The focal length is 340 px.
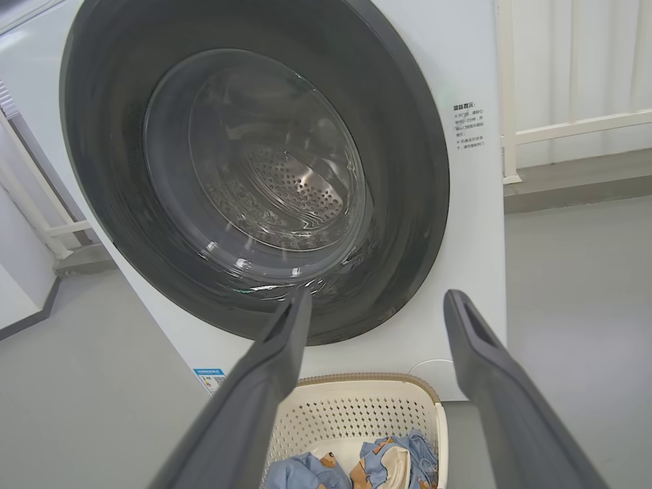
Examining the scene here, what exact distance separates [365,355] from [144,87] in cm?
46.1

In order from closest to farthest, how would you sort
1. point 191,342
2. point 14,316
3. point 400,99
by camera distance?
point 400,99, point 191,342, point 14,316

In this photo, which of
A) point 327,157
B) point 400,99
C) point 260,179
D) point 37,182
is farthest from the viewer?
point 37,182

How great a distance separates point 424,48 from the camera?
0.310 meters

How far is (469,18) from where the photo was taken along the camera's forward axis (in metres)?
0.288

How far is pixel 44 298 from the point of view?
138.7 cm

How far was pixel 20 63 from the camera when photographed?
1.403 feet

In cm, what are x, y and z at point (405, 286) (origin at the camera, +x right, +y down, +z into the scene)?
(9.5, 5.1, 40.3)

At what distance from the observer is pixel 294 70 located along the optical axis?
34.1 centimetres

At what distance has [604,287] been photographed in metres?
0.683

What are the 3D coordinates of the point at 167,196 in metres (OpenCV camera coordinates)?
(-0.212, -0.064, 0.483)

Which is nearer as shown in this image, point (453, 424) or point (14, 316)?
point (453, 424)

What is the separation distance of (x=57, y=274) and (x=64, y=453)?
1.032 meters

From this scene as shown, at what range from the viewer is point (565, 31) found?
90.8cm

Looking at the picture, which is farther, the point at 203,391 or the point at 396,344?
the point at 203,391

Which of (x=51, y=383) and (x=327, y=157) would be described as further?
(x=51, y=383)

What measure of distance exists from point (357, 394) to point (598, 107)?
114.5cm

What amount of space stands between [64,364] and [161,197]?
2.861 ft

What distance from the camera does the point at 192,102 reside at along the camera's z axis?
0.426 metres

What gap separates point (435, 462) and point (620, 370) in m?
0.377

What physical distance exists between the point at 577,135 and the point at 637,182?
26.1 centimetres

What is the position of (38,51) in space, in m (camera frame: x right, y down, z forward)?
(-0.333, -0.224, 0.414)

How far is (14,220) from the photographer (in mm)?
1401
